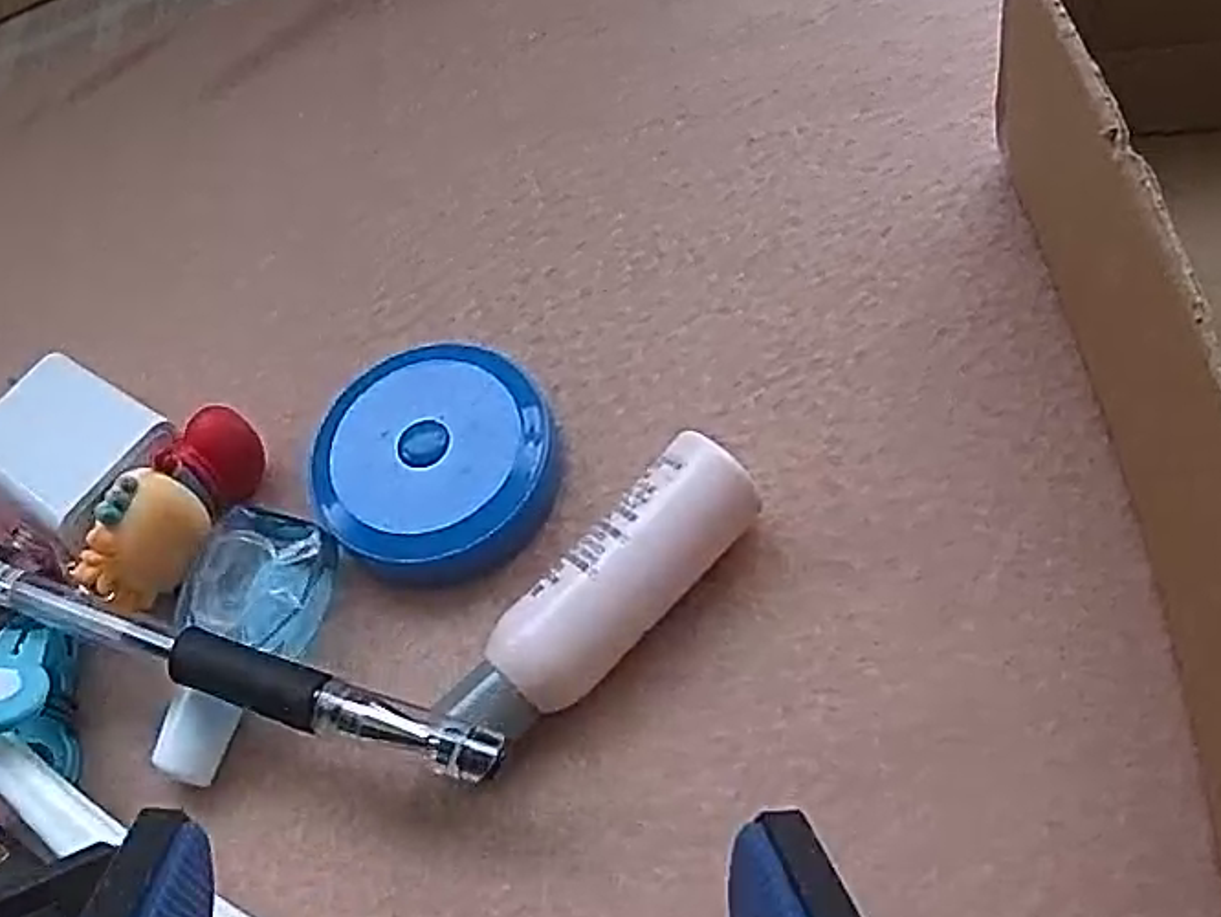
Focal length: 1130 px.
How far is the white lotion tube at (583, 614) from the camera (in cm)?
19.3
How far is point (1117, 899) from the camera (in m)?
0.158
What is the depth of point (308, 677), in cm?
19.5
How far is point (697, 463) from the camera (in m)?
0.193
